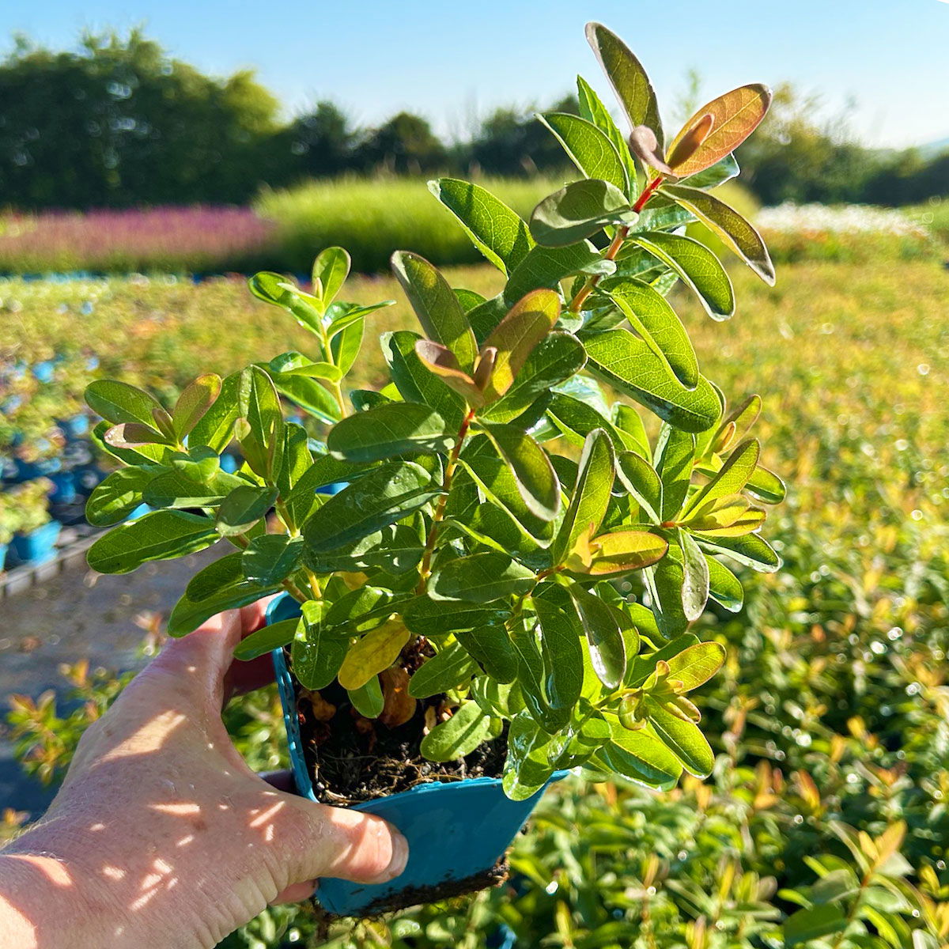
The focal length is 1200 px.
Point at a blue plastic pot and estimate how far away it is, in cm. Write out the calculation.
Pixel: (417, 812)
Endpoints: (266, 618), (483, 872)
Size in pixels = sqrt((483 - 266)^2 + (872 - 618)^2) = 334 px
Real size: about 12.4 cm
Depth = focal length * real size / size in pixels = 1200 * 12.4 / 334 = 44.6 cm
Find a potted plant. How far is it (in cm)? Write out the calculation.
Pixel: (478, 502)
Endpoints: (326, 901), (737, 90)
Size in pixels = sqrt((737 - 326)^2 + (901 - 90)^2) = 909 px
Real size: about 28.6 cm
Depth = focal length * real size / size in pixels = 1200 * 28.6 / 909 = 37.8 cm
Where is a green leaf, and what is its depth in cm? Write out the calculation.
Pixel: (369, 504)
Endpoints: (305, 538), (429, 474)
Size in pixels = sqrt((429 - 305)^2 + (538 - 474)^2) = 140 px
Real size: about 4.0 cm
Depth = focal length * real size / size in pixels = 1200 * 4.0 / 140 = 34.3 cm
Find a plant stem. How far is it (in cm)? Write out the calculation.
Pixel: (442, 502)
Endpoints: (417, 591), (469, 409)
Size in pixels = sqrt((469 - 417)^2 + (591 - 409)^2) = 189 px
Real size: about 6.0 cm
Depth = focal length * real size / size in pixels = 1200 * 6.0 / 189 = 38.1 cm
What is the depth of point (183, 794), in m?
0.423
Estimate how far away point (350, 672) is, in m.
0.396
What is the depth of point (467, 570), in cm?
35.1
